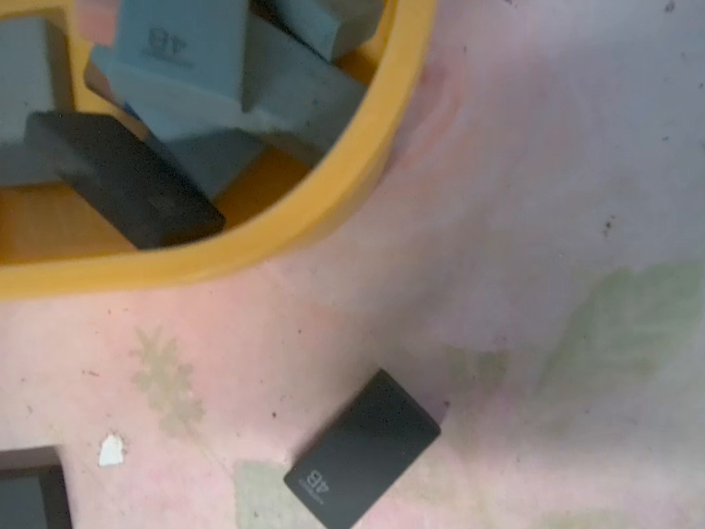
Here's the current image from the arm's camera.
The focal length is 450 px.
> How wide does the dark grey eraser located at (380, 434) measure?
Approx. 24 millimeters.
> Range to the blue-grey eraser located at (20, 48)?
Approx. 134 millimeters.
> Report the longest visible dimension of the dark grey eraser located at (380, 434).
Approx. 45 millimeters.
